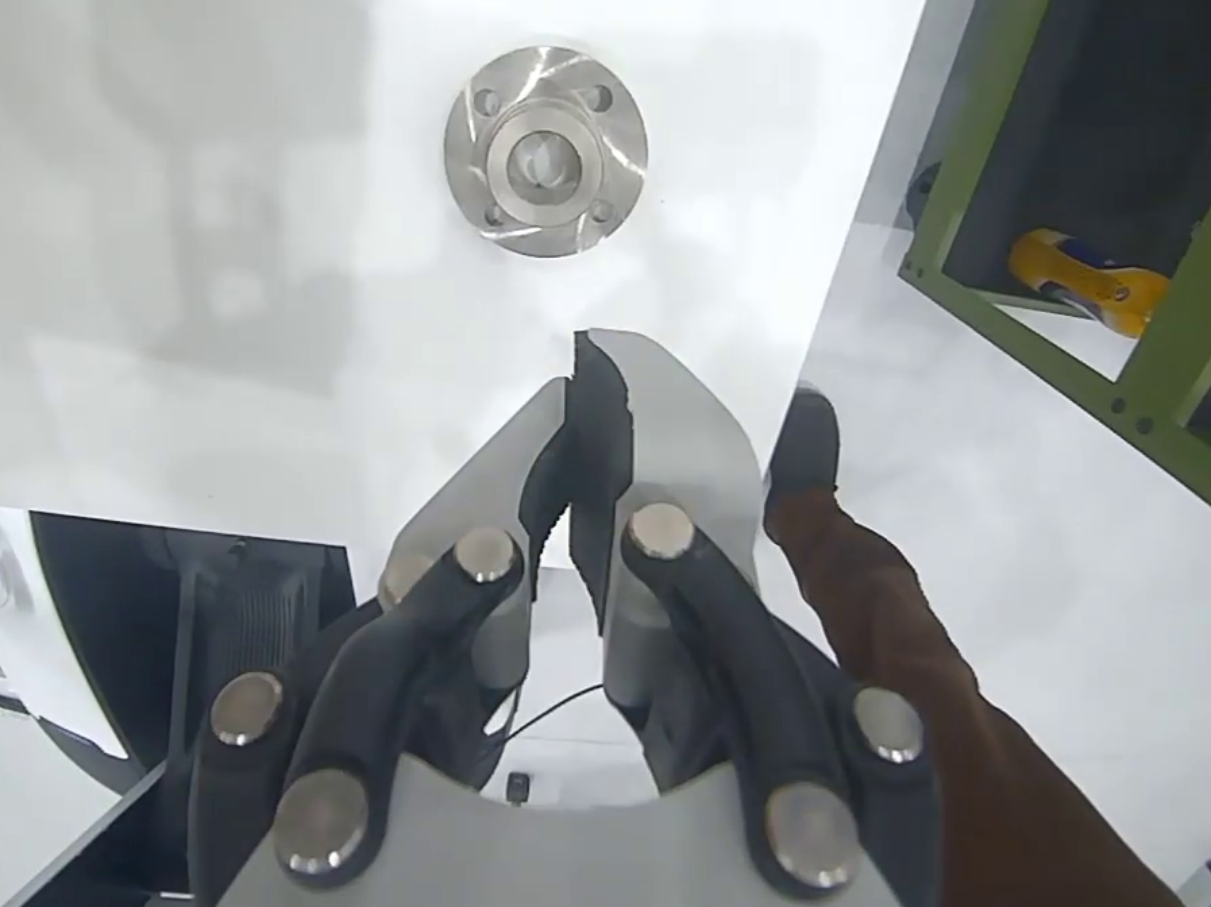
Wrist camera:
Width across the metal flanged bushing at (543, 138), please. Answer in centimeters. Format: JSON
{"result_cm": 5.6}

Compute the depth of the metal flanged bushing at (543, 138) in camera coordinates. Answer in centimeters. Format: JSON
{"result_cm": 18.0}

